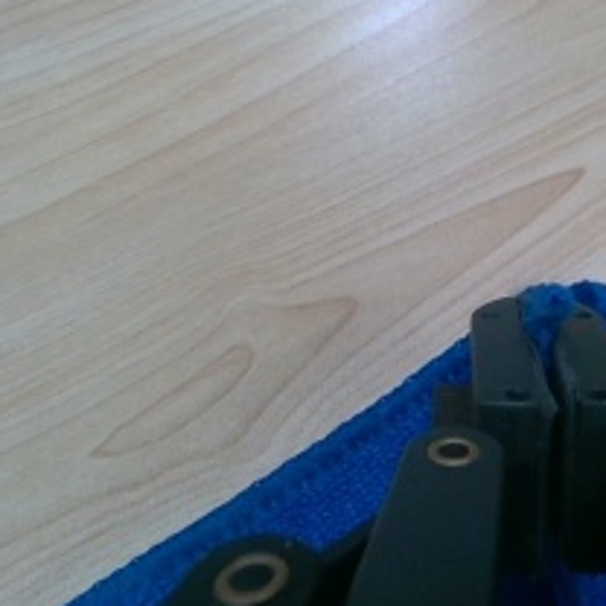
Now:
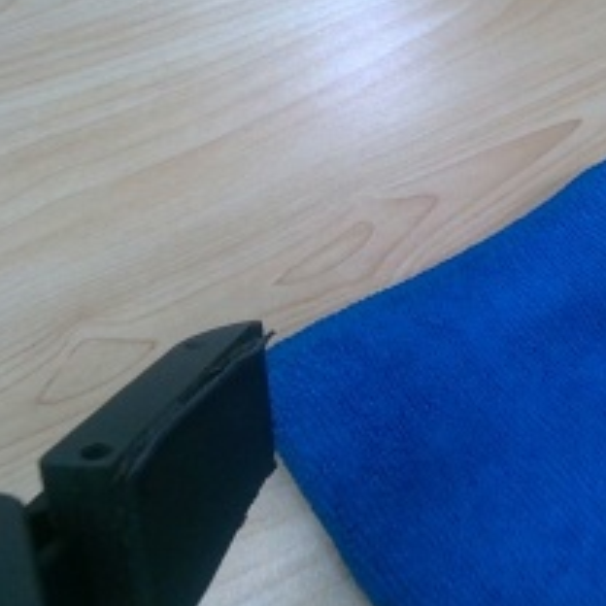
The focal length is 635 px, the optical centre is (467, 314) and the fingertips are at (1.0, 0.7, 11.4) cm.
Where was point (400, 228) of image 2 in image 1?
[295, 355]
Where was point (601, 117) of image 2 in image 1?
out of view
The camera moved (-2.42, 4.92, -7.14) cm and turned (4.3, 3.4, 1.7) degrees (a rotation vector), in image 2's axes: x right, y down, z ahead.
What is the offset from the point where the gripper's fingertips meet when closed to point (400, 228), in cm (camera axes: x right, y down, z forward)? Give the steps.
In image 1: (295, 355)
Lens distortion: small
Without the rotation = (295, 355) rotated by (-4.3, -3.4, -1.7) degrees = (254, 410)
Shift in y = 410 - 228 = 182 px
Pixels from centre = 410 - 314 = 96 px
Depth = (focal length * move down - pixels from centre * move ahead) / shift = (635 * 4.92 - 96 * (-7.14)) / 182 = (3124.2 - (-685.44)) / 182 = 3809.64 / 182 = 20.9 cm
Right of the camera = (x - centre x) * depth / focal length = (400 - 467) * 20.9 / 635 = -2.2 cm
Down from the camera = (y - centre y) * depth / focal length = (228 - 314) * 20.9 / 635 = -2.8 cm
Offset = (right, down, depth) - fingertips = (-2.2, -2.8, 20.9) - (1.0, 0.7, 11.4) = (-3.2, -3.5, 9.5) cm
Between the fingers? no
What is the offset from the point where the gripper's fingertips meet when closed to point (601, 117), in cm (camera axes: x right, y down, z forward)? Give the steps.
In image 1: out of view, so can't triangulate
Estimated depth ≈ 25.0 cm
Right of the camera = (x - centre x) * depth / focal length = (601 - 467) * 25.0 / 635 = 5.3 cm
Down from the camera = (y - centre y) * depth / focal length = (117 - 314) * 25.0 / 635 = -7.8 cm
Offset = (right, down, depth) - fingertips = (5.3, -7.8, 25.0) - (1.0, 0.7, 11.4) = (4.3, -8.5, 13.6) cm
Between the fingers? no
